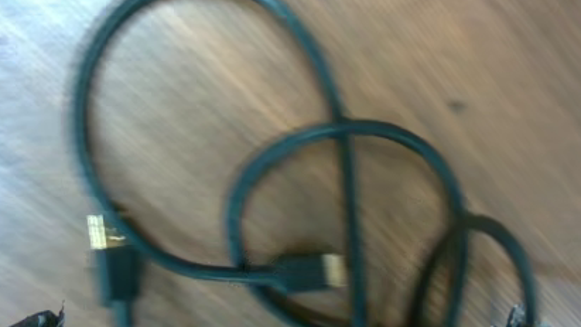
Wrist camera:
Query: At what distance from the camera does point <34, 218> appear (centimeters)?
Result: about 16.1 centimeters
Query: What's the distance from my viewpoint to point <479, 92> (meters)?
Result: about 0.184 meters
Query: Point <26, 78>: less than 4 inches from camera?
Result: no
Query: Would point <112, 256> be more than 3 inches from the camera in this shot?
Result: yes
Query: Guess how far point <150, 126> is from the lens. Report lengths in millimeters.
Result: about 163 millimeters
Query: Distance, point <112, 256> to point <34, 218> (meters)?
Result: about 0.031 meters
